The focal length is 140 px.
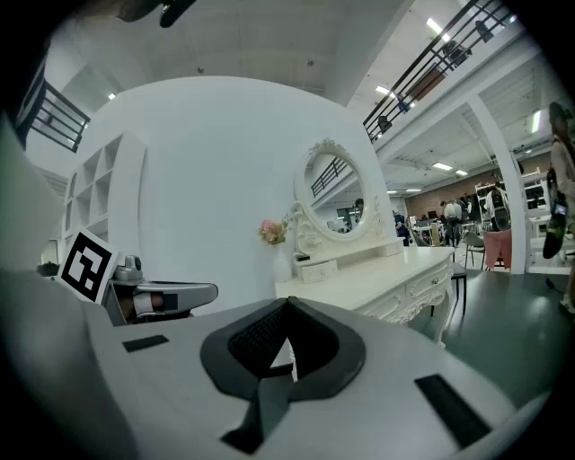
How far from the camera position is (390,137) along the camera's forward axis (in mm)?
2041

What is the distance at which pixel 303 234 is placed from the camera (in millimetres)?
757

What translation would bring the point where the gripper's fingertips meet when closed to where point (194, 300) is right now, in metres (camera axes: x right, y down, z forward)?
(-0.109, 0.034, 0.031)

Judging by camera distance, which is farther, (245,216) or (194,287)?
(245,216)

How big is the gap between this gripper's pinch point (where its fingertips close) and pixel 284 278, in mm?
587

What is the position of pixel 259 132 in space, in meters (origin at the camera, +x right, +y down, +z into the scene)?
(-0.200, -0.673, 0.809)

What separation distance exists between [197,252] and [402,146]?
347.0cm

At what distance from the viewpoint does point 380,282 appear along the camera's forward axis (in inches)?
16.58

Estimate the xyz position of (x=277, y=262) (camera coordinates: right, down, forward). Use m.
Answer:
(-0.056, 0.166, 0.675)

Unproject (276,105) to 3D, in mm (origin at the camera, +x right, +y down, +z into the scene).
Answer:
(-95, -993, 858)

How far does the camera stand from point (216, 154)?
2.467ft

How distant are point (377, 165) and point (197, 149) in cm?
135.8

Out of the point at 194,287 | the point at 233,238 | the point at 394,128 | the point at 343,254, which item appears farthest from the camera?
the point at 394,128

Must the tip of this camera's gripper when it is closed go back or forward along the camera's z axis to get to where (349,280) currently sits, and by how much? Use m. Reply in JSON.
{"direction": "forward", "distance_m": 0.411}

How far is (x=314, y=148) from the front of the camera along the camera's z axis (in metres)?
0.80

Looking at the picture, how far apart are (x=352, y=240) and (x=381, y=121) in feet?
11.26

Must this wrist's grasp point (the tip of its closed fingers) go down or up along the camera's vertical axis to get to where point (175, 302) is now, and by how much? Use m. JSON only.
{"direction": "down", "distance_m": 0.029}

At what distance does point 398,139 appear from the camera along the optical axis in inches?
76.37

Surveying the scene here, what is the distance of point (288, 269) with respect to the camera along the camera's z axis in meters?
0.68

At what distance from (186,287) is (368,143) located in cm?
141.2

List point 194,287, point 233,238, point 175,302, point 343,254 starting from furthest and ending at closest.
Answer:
point 233,238
point 343,254
point 194,287
point 175,302

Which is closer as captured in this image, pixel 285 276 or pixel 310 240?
pixel 285 276

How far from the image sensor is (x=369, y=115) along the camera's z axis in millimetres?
2514

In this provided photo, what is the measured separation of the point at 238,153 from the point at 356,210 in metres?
0.88

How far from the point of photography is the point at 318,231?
2.510 feet

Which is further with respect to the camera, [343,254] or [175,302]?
[343,254]

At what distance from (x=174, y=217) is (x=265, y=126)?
85.8 cm
